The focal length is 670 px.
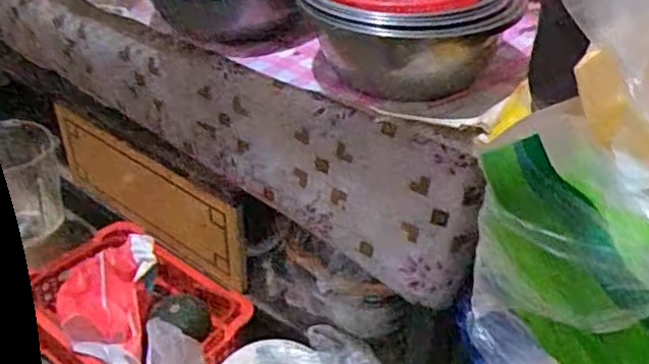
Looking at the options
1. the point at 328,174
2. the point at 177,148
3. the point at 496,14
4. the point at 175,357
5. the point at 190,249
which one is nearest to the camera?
the point at 496,14

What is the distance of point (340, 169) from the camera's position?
754 mm

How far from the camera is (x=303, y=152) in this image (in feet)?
2.570

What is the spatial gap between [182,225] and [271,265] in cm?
20.3

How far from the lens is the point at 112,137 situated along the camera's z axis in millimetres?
1158

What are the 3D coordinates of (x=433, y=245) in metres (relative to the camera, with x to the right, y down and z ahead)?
(0.116, 0.068, 0.714)

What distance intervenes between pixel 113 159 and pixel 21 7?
29.4cm

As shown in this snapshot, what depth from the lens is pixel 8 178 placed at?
4.272 ft

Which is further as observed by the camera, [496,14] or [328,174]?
[328,174]

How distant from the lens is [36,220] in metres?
1.352

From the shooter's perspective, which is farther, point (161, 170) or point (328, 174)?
point (161, 170)

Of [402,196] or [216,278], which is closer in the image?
[402,196]

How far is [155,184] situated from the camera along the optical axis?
1.133 meters

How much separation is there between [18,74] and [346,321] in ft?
2.464

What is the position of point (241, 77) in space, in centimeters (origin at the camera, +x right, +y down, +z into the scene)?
(-9.8, -12.4, 79.8)

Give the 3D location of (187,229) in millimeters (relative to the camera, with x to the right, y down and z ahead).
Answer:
(-228, 79, 1118)

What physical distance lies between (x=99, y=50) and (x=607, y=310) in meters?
0.899

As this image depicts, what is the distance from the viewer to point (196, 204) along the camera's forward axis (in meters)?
1.066

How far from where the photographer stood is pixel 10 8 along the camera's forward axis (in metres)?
1.165

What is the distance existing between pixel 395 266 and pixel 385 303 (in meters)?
0.163

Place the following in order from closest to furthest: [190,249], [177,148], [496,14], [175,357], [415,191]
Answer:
[496,14]
[415,191]
[175,357]
[177,148]
[190,249]

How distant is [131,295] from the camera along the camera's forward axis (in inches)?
42.80

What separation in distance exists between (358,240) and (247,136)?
0.197 m
